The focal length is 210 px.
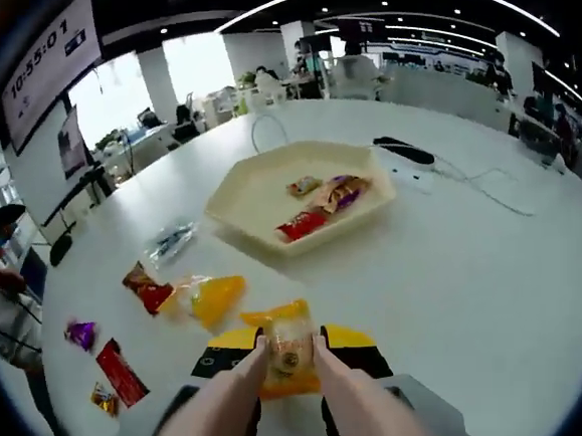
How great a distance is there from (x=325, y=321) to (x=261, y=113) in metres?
0.825

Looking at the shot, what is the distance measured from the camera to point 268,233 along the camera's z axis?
0.701 feet

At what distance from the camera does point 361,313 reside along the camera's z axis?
0.135 m

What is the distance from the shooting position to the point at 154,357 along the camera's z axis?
0.124 meters

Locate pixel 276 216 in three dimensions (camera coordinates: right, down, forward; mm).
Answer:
(-15, -2, 232)

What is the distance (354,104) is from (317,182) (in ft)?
1.941

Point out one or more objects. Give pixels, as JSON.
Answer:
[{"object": "wall clock display", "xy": [37, 59]}, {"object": "black cable", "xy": [416, 154]}]

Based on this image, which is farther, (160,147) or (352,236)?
(160,147)

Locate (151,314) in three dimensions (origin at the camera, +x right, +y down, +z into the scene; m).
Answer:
(-0.136, 0.092, 0.158)

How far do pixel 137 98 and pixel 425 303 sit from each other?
5136 mm

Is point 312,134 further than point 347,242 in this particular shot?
Yes

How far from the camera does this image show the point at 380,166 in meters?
0.230

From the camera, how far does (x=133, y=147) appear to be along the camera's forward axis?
4.980 feet

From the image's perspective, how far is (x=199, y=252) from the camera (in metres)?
0.215

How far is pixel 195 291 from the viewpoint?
149 mm

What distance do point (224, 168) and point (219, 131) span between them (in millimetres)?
380

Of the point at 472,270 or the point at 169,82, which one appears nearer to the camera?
the point at 472,270

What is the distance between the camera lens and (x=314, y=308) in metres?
0.146
